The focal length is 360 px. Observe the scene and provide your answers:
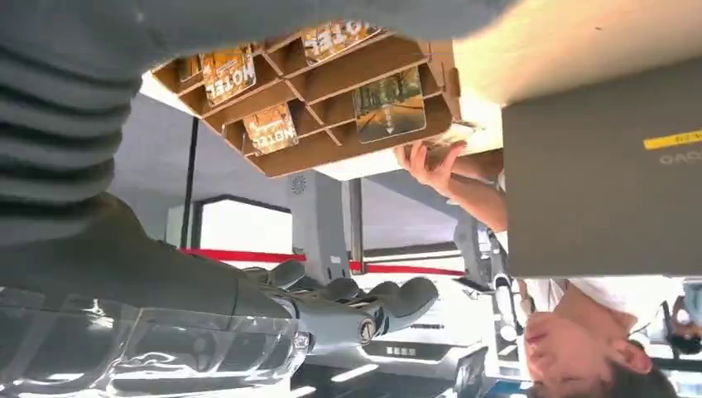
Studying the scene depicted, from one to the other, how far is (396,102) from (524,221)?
9.31 inches

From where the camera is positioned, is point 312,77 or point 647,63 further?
point 647,63

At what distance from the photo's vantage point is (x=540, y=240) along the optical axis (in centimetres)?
37.5

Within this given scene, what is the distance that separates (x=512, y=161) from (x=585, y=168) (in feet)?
0.253

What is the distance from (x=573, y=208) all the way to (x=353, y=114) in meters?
0.268

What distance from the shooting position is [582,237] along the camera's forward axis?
358 millimetres

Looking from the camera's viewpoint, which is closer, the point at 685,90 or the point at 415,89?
the point at 415,89

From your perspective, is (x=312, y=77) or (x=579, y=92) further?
(x=579, y=92)

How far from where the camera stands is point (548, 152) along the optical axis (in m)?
0.422

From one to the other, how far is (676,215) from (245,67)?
1.301 feet

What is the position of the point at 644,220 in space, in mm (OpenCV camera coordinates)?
(280, 18, 339)

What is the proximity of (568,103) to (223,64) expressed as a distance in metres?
0.409

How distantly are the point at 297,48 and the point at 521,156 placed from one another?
31.4cm

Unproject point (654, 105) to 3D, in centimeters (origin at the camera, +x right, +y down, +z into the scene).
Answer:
(33.3, -10.5, 39.0)

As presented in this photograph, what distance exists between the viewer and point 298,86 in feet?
0.846

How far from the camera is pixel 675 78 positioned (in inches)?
15.44

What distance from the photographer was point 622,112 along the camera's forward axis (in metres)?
0.404

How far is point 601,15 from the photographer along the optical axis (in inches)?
12.69

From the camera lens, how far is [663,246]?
0.322 meters

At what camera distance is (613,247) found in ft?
1.115

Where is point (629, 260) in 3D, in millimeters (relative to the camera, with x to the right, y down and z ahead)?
(257, 55, 328)
